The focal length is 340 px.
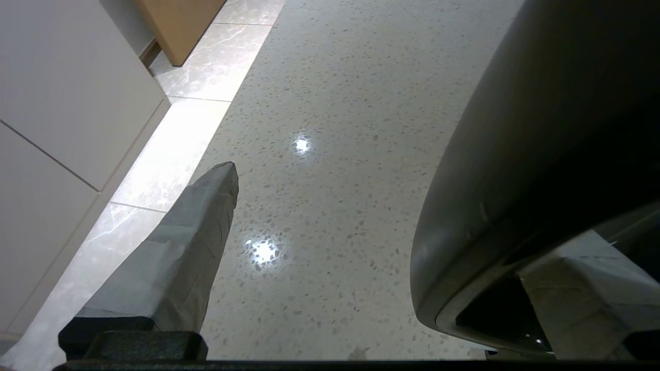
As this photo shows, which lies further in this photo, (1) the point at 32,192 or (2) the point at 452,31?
(1) the point at 32,192

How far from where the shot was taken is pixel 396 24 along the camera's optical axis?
384 mm

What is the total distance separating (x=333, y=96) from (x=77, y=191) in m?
1.352

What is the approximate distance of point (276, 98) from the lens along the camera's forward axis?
33.5 cm

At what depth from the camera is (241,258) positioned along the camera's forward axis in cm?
24.6

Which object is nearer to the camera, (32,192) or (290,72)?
(290,72)

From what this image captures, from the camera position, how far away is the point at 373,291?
0.743 feet

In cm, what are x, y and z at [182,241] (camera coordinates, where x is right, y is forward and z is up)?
(-4.4, 10.0, -1.5)

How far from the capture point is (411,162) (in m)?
0.280

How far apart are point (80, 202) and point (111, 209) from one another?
0.115 m

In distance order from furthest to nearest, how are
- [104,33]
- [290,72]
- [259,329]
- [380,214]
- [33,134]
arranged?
[104,33]
[33,134]
[290,72]
[380,214]
[259,329]

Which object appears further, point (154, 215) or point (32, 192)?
point (154, 215)

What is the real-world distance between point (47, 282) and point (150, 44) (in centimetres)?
123.1

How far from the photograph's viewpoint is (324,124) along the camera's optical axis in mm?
310

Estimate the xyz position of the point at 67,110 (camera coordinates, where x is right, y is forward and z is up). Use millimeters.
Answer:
(-941, 1190, 290)

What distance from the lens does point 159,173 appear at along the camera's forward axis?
145.8 cm

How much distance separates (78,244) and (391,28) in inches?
56.93

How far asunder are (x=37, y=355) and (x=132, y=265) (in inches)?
57.74

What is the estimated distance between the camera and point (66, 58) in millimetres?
1159

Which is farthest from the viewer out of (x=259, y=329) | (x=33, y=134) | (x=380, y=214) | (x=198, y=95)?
(x=198, y=95)

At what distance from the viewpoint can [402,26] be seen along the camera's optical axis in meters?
0.382

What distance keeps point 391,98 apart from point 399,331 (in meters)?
0.208

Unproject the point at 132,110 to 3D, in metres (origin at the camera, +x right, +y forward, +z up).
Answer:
(-0.872, 1.462, 0.353)
